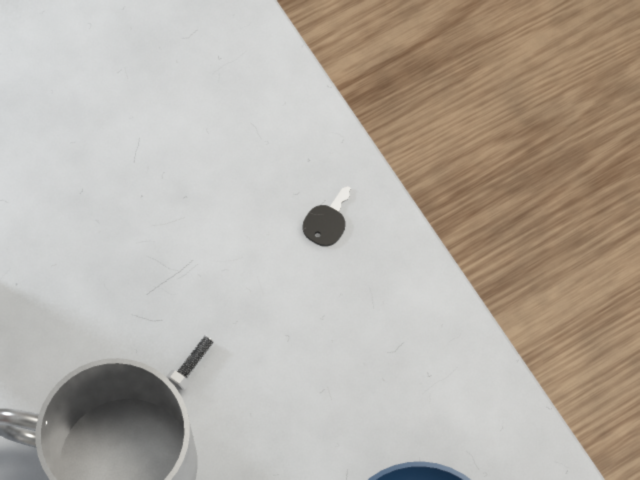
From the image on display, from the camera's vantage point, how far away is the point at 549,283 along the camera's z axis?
1.70 m

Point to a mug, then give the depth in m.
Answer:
(109, 425), 0.967 m

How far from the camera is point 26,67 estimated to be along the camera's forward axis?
3.476 feet

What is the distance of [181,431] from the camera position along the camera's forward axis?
966 mm

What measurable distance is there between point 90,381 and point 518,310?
83.8 cm

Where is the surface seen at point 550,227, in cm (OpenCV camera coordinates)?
(25.3, -1.4, 172.0)

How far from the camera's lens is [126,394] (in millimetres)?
964

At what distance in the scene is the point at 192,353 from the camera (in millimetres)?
980

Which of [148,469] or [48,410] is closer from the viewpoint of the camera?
[48,410]

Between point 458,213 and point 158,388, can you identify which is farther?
point 458,213

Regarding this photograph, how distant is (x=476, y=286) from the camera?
169.4cm

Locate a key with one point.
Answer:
(326,221)

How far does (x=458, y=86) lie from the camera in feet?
5.84

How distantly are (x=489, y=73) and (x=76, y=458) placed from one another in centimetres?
95.4

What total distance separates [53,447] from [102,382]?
4.8 cm

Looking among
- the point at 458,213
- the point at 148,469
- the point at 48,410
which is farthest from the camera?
the point at 458,213

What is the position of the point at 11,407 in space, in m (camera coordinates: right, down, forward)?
(-0.192, 0.104, 0.974)

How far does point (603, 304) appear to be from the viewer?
1689 millimetres

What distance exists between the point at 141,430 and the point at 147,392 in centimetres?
3.0
